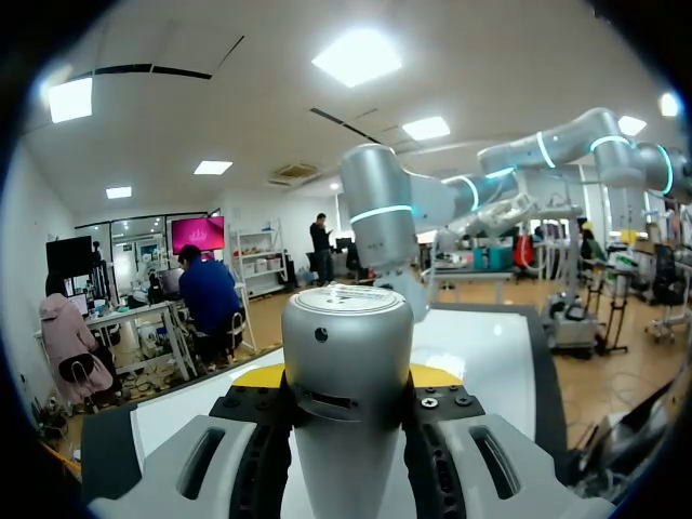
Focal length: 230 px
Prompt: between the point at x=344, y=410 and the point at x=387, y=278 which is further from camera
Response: the point at x=387, y=278

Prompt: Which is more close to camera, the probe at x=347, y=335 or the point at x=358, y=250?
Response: the probe at x=347, y=335

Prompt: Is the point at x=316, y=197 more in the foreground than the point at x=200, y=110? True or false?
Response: false

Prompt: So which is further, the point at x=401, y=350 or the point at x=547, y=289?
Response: the point at x=547, y=289

